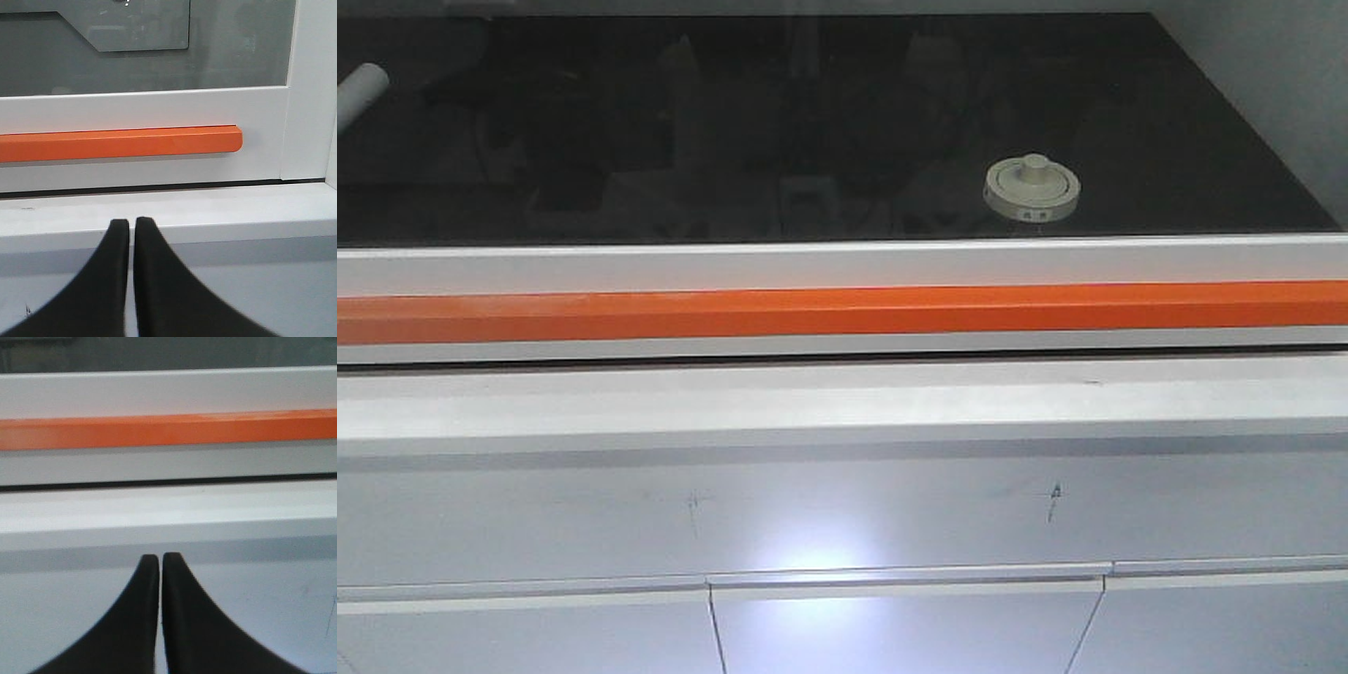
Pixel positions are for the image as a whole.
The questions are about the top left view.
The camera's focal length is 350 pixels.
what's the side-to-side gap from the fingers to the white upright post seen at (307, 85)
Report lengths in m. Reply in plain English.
The lateral shift required before the jaws line up with the white upright post seen at (307, 85) is 0.18 metres to the right.

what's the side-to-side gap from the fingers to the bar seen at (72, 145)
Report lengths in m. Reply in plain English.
The lateral shift required before the jaws line up with the bar seen at (72, 145) is 0.06 metres to the left.

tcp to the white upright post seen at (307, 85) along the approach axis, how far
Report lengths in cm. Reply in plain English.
The fingertips would draw even with the white upright post seen at (307, 85) after a forward move of 26 centimetres.

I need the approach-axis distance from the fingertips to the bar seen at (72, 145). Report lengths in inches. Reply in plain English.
The forward distance from the fingertips along the tool axis to the bar seen at (72, 145) is 9 inches.

